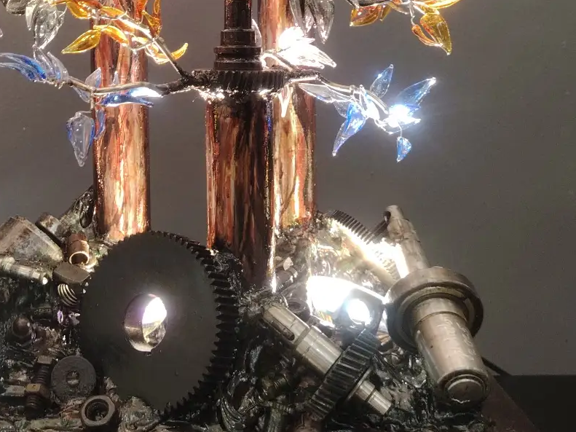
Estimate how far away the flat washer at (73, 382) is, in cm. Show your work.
Edges: (73, 354), (73, 401)
Physical size ≈ 3.9 cm
Size in the image = 401 - 354 = 47 px
Focal length ≈ 1010 px
Distance = focal length · physical size / size in the image = 1010 · 3.9 / 47 = 83.8 cm
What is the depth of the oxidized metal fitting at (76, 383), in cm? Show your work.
Edges: (73, 354), (72, 402)
Physical size ≈ 3.9 cm
Size in the image = √((73 - 72)² + (402 - 354)²) = 48 px
Distance = focal length · physical size / size in the image = 1010 · 3.9 / 48 = 82.1 cm
